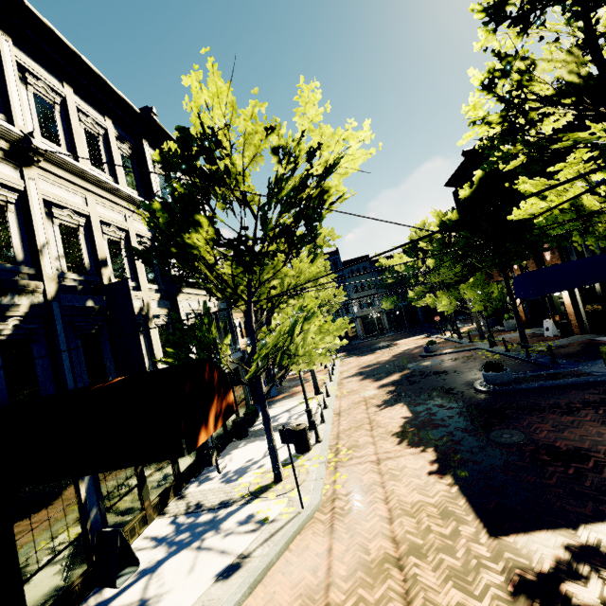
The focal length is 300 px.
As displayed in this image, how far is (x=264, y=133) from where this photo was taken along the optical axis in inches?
318

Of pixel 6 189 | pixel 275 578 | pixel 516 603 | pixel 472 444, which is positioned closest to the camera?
pixel 516 603

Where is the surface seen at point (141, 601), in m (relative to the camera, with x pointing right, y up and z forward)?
(-3.08, -5.69, 5.77)

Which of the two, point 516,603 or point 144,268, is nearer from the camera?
point 516,603

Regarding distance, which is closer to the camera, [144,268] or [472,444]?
[472,444]

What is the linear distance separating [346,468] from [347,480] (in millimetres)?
684

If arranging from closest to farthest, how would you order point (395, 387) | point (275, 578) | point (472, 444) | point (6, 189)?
1. point (275, 578)
2. point (6, 189)
3. point (472, 444)
4. point (395, 387)

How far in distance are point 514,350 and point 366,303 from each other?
66.9 ft

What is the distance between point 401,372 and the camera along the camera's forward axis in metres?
19.3

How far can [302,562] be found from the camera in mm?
5953

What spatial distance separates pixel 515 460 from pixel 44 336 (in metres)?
11.6

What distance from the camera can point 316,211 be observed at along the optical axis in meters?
9.24

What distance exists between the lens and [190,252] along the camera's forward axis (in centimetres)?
770

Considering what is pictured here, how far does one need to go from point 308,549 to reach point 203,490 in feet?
15.7

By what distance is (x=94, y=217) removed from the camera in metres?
9.05

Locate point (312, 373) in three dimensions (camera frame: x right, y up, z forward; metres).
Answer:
(0.59, -4.22, 18.11)

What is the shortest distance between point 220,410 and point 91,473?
6.67 ft

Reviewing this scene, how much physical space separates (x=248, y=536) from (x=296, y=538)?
1139 millimetres

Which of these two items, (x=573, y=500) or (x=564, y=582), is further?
(x=573, y=500)

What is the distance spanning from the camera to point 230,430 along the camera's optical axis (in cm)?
1393

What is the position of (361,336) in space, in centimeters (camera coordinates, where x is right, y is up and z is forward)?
(807, -466, 4197)

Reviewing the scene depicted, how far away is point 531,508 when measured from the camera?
5.90 metres

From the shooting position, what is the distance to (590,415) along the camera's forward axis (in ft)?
28.8
